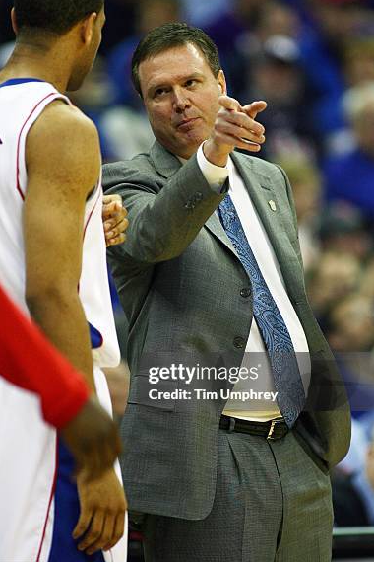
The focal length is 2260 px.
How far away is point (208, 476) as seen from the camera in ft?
19.6

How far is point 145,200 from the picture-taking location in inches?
245

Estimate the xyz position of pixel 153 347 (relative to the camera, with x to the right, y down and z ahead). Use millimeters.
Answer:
(-92, 181, 6144)

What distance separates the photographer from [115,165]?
21.8 ft

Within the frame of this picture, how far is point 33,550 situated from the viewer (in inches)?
194

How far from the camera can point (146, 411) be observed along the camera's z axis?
6.09m

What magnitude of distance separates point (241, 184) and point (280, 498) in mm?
1062

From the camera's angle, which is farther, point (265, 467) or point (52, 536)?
point (265, 467)

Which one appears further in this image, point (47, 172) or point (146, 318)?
point (146, 318)

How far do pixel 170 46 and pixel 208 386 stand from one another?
3.66ft

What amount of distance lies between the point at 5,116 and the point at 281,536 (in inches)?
64.8

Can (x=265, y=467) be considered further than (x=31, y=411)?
Yes

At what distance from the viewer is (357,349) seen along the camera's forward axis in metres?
12.7

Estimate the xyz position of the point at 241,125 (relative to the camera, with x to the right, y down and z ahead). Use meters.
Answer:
(0.13, -0.38, 5.51)

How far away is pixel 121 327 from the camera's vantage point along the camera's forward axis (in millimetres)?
9367

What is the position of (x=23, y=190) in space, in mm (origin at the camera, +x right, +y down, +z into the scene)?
(-362, -199, 4992)

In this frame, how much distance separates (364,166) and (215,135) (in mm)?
11192

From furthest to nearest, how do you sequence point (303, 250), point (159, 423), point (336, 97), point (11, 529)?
1. point (336, 97)
2. point (303, 250)
3. point (159, 423)
4. point (11, 529)

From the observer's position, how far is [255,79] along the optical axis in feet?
54.4

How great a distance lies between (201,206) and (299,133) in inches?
447

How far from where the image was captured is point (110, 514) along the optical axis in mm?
4929

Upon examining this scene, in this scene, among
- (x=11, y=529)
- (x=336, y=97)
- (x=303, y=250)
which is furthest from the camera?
(x=336, y=97)

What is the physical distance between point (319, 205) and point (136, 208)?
9.98m
